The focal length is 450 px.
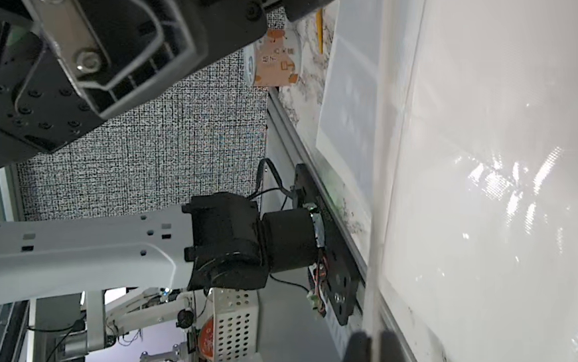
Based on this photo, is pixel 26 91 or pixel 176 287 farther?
pixel 176 287

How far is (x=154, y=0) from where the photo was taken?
0.118 metres

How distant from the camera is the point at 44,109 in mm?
270

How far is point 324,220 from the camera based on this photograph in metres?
0.527

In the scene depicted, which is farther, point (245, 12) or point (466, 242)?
point (466, 242)

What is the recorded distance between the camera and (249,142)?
32.78 inches

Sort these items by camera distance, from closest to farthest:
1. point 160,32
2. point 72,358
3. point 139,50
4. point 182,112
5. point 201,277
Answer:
point 160,32 → point 139,50 → point 201,277 → point 182,112 → point 72,358

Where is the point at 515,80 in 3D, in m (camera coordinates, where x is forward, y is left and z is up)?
(0.206, -0.116, 0.047)

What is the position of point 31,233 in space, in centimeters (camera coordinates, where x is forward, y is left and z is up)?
(44.0, 21.1, -3.6)

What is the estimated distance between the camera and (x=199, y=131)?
800 mm

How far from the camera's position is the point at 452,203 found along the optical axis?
0.272 m

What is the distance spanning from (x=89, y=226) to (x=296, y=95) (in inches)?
11.47

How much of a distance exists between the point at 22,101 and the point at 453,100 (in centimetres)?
23.9

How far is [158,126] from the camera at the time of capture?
30.80 inches

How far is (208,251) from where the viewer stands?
47.5cm

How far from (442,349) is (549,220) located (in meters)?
0.148

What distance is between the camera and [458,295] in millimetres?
282

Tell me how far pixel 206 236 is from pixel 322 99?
0.614 ft

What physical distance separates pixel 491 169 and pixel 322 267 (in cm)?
32.0

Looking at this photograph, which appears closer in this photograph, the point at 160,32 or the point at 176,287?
the point at 160,32

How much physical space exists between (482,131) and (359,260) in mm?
243

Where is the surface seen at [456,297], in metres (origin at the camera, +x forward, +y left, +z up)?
(0.284, -0.109, -0.069)

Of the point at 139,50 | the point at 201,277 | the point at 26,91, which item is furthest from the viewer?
the point at 201,277
